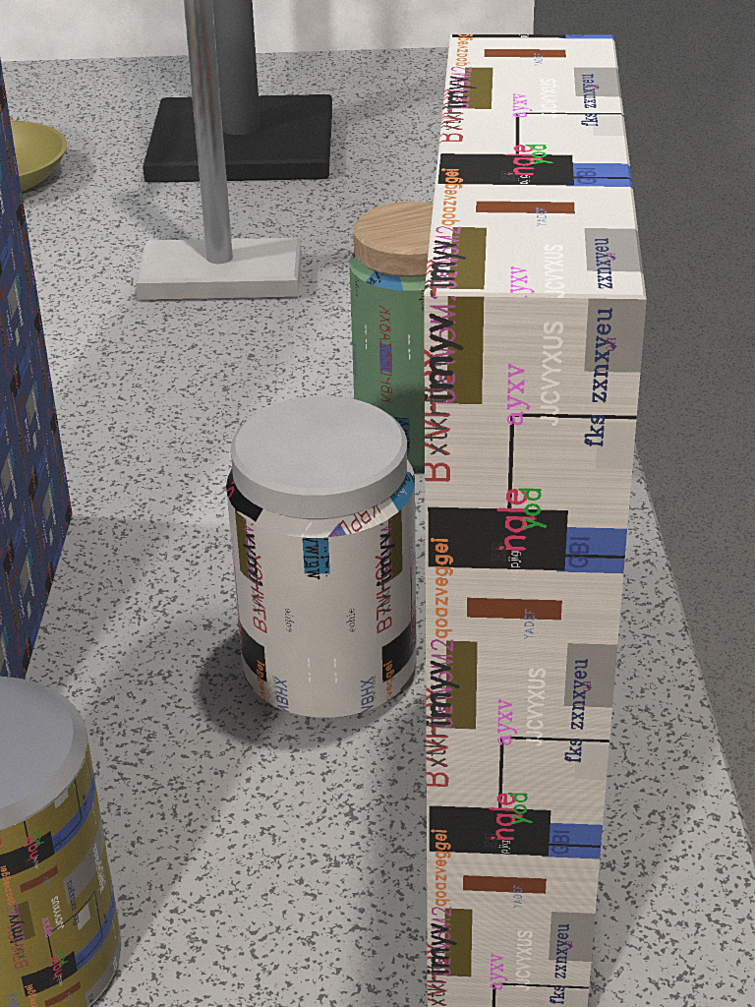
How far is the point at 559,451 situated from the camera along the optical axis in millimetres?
438

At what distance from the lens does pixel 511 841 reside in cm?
52.5

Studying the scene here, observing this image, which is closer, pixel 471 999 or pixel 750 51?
pixel 471 999

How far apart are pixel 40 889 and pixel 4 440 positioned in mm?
225

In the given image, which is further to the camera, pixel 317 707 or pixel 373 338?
pixel 373 338

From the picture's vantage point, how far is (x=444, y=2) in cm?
132.8

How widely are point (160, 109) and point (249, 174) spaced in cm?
11.8

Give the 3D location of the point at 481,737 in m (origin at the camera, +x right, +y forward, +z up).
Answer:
(0.031, 0.500, -0.070)

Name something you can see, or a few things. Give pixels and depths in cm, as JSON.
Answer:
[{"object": "box", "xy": [525, 507], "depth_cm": 44.9}]

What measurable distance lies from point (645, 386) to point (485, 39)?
186.0 centimetres

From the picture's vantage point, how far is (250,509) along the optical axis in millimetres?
656

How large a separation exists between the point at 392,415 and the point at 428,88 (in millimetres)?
523

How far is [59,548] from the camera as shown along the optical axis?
80.2 cm

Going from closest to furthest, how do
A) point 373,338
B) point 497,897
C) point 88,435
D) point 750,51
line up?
point 497,897 < point 373,338 < point 88,435 < point 750,51

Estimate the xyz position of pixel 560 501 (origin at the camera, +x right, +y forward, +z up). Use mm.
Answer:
(49, 447, 1)

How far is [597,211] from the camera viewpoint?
1.471 ft

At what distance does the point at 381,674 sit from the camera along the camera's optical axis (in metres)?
0.697

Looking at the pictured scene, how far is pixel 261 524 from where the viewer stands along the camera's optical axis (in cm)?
65.1
